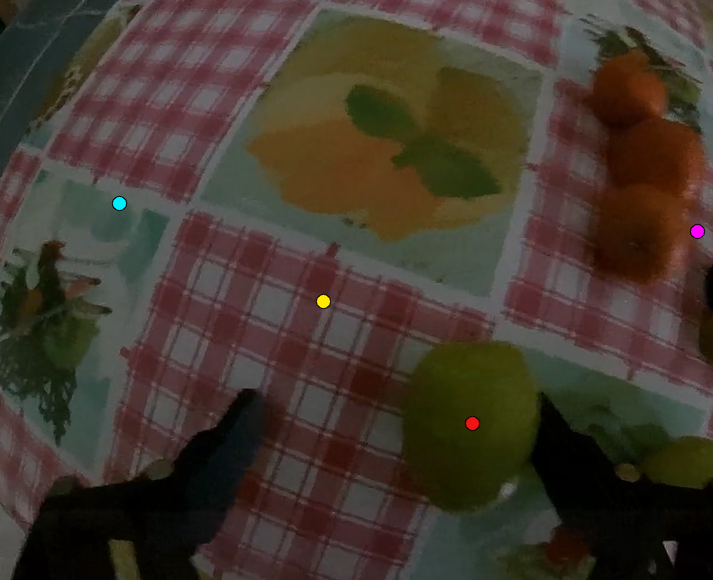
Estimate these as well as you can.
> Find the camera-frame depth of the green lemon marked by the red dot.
83 millimetres
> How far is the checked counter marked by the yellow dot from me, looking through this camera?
126 millimetres
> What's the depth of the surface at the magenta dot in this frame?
123 millimetres
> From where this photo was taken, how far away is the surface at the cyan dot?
139 millimetres
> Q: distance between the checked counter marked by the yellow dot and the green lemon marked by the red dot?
64 millimetres
